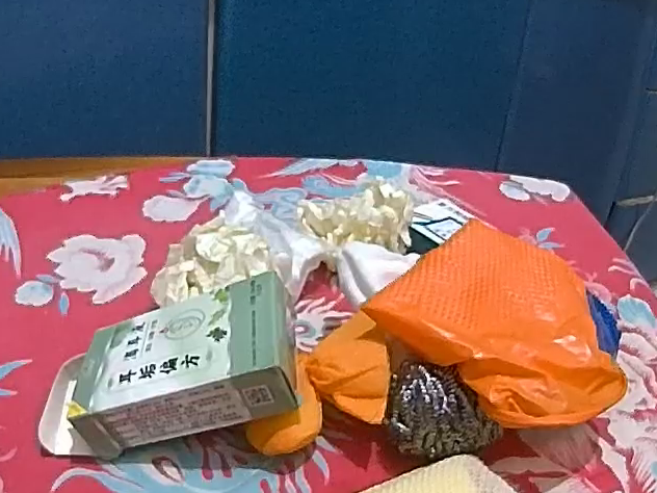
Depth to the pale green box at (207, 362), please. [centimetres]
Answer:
23.0cm.
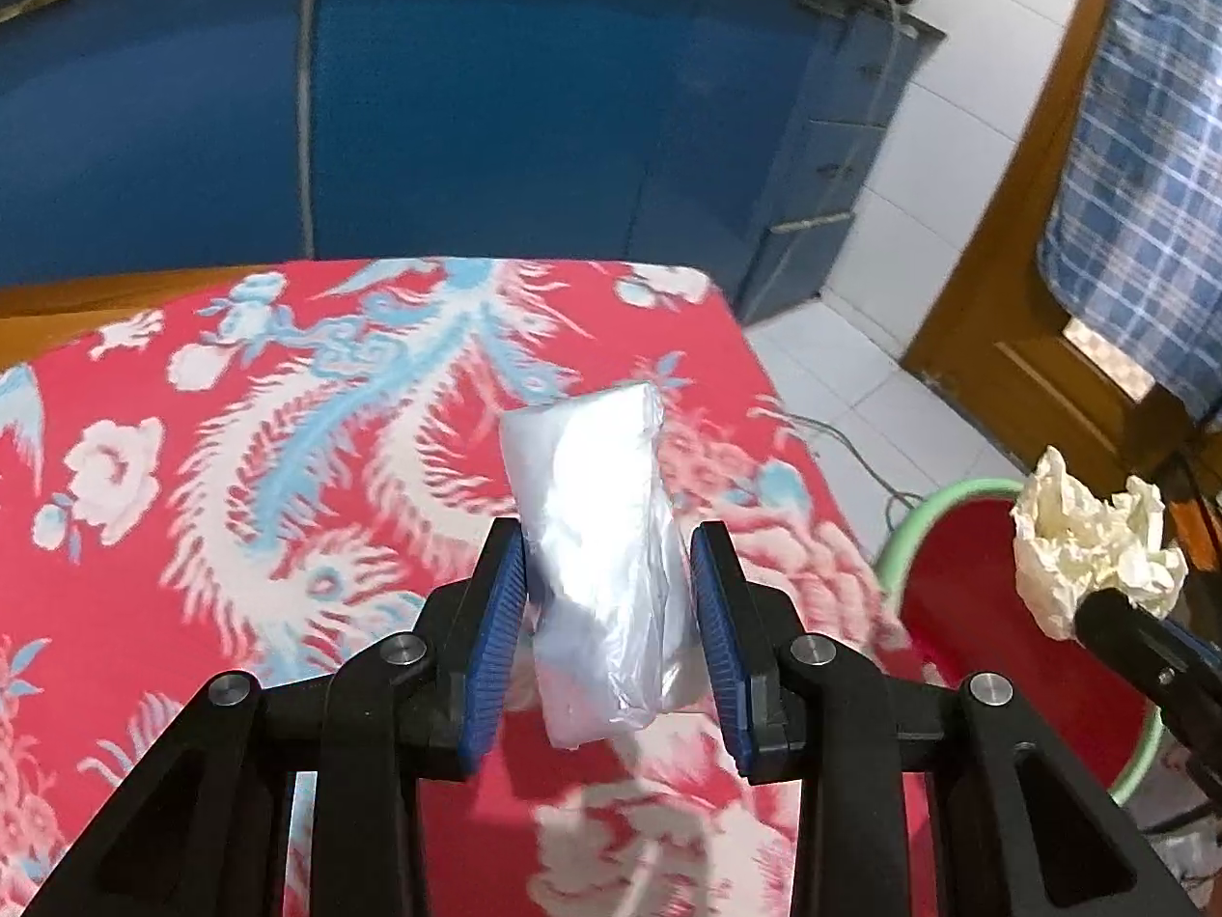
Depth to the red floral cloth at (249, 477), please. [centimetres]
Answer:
22.4cm.
